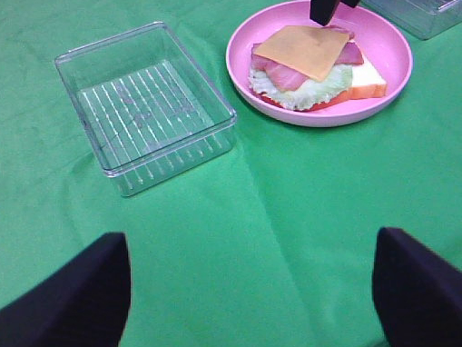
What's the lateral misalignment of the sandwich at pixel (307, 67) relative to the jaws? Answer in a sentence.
The arm's lateral step to align the jaws with the sandwich at pixel (307, 67) is 0.067 meters right.

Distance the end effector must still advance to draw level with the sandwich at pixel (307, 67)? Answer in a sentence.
Measured along the approach axis, the fingertips are short of the sandwich at pixel (307, 67) by 0.372 meters.

